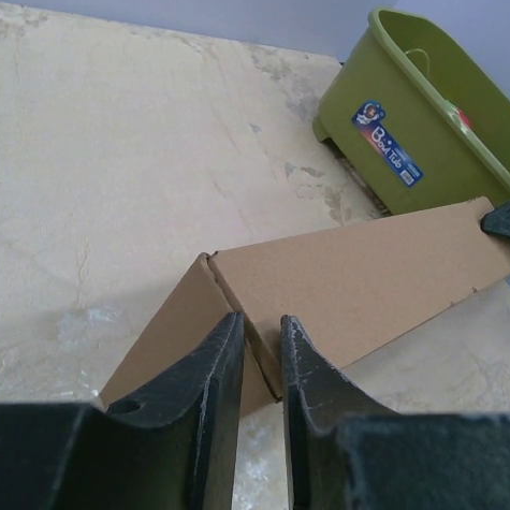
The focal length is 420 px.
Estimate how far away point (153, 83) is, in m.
0.481
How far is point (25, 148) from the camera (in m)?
0.348
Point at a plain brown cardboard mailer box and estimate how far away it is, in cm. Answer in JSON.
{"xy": [361, 283], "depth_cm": 19.2}
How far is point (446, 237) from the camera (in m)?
0.263
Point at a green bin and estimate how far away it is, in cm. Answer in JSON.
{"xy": [388, 112], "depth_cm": 51.0}
